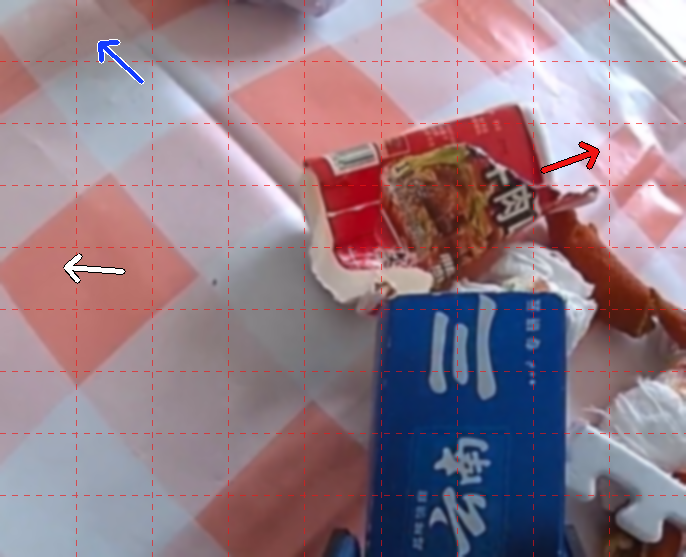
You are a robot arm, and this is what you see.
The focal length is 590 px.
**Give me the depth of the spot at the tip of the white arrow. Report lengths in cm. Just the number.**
18.9

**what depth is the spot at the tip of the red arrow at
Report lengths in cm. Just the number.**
26.3

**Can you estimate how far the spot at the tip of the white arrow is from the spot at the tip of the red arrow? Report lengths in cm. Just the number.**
23.5

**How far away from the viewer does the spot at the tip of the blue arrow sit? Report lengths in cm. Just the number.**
22.8

